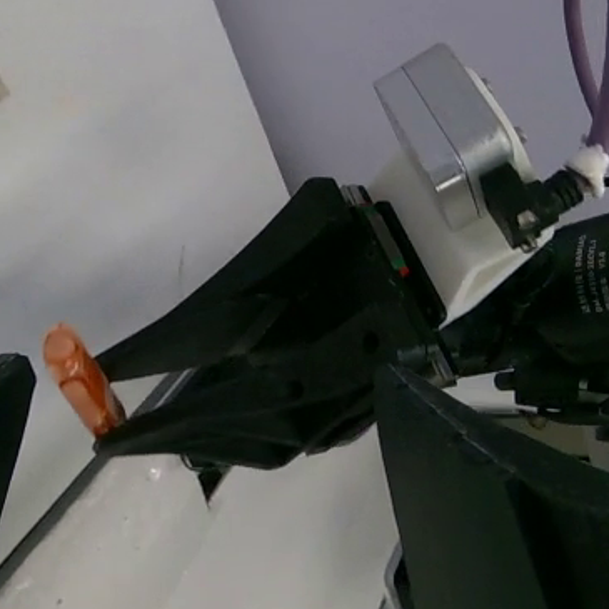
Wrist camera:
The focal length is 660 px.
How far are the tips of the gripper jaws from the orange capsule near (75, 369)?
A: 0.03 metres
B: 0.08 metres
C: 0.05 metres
B
